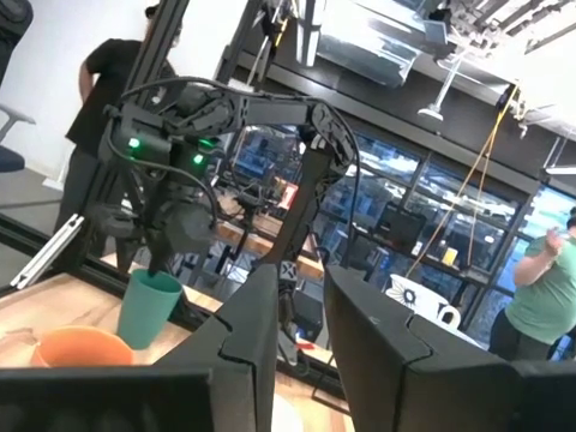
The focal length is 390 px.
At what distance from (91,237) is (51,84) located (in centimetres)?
353.3

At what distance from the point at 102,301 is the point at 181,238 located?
27.5cm

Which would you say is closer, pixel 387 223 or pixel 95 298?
pixel 95 298

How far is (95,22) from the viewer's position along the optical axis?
3.43 metres

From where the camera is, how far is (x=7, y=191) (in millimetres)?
3094

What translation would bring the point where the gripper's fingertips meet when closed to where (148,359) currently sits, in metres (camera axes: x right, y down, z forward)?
(-0.207, 0.188, 0.441)

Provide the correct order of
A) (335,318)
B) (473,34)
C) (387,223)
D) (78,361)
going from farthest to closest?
(387,223)
(473,34)
(78,361)
(335,318)

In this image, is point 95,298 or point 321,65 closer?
point 95,298

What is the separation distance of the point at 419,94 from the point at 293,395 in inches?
171.11

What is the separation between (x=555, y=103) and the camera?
3894mm

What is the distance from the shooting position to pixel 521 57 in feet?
11.35

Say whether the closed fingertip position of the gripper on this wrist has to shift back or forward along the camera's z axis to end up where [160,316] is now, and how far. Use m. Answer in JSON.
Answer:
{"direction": "forward", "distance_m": 0.445}

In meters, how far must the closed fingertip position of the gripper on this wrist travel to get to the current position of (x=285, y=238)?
0.57

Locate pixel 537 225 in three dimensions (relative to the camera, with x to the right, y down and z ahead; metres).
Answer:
(2.797, 0.101, 4.460)

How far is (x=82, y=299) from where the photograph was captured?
0.62 meters

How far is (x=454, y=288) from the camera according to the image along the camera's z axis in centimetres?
453.2

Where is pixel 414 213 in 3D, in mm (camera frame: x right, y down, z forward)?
(1345, -33, 4206)

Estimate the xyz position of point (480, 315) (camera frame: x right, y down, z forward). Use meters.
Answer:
(2.219, 1.141, 4.569)

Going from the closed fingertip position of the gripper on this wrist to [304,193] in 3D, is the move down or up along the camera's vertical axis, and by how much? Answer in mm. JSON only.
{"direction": "up", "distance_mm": 56}

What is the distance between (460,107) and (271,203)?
3.28 meters

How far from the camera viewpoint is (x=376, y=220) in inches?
173.74

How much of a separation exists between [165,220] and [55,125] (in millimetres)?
3729

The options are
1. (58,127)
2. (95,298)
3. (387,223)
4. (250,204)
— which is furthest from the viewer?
(387,223)

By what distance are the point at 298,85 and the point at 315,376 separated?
13.435ft

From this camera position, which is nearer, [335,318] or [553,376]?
[553,376]

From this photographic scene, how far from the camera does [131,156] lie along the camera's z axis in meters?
0.44

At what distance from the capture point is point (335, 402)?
2.191 feet
